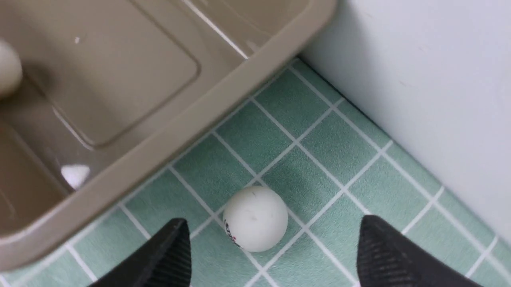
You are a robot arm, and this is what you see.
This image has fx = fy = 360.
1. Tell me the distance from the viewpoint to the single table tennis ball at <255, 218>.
approximately 207 millimetres
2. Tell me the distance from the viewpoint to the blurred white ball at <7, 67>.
approximately 244 millimetres
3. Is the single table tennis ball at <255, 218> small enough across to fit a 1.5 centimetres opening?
no
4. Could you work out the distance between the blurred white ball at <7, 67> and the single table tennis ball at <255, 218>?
approximately 196 millimetres
